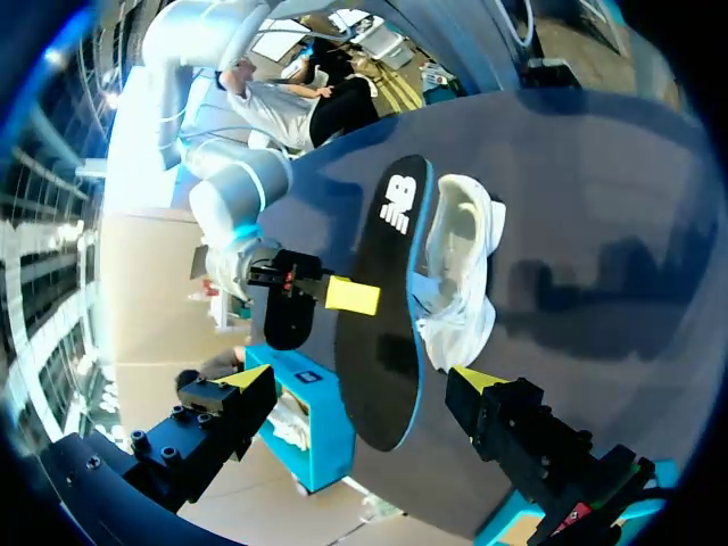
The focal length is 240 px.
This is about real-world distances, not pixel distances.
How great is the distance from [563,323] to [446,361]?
0.189 metres

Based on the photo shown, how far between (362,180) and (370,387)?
0.482 metres

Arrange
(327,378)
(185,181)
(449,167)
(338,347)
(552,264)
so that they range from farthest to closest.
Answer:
(185,181) > (327,378) > (449,167) > (552,264) > (338,347)

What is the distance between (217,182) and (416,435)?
0.567 metres

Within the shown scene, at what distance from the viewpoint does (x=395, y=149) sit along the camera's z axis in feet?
1.558

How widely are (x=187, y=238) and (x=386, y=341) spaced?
2247 mm

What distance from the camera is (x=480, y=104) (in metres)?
0.333

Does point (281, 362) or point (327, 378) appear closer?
point (327, 378)

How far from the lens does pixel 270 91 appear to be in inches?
39.46

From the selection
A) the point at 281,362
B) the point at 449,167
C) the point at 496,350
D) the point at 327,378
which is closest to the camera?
the point at 496,350

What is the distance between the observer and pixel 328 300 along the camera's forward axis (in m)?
0.191

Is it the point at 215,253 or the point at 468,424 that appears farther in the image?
the point at 215,253

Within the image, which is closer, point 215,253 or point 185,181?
point 215,253

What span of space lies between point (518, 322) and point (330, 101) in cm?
131.6

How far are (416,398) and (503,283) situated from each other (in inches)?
10.16

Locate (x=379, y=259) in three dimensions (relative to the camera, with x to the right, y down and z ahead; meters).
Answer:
(0.014, -0.015, 0.192)

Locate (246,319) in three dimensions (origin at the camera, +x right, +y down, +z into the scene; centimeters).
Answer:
(-96.7, 34.0, 182.9)

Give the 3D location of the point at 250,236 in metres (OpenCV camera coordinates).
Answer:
(-0.172, -0.065, 0.340)

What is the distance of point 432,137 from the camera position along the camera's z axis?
411 mm

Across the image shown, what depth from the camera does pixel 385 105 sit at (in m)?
1.492

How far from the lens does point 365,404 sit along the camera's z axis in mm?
184

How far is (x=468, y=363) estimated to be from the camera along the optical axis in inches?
12.41

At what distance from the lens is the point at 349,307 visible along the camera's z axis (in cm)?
18.8
